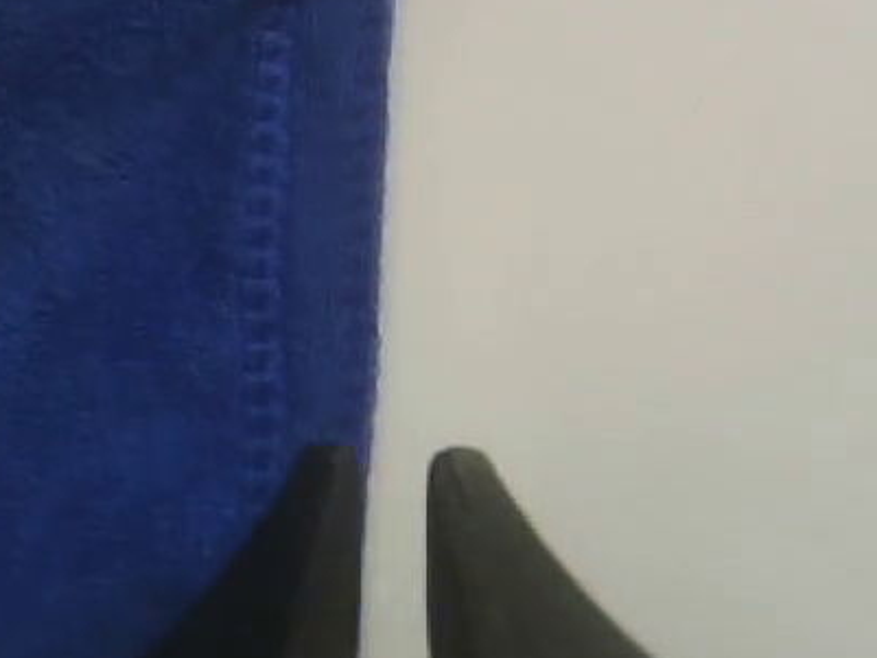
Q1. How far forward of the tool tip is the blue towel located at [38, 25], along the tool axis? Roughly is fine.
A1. roughly 6 centimeters

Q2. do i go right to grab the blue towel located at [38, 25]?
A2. no

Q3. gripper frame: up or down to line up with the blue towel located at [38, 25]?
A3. up

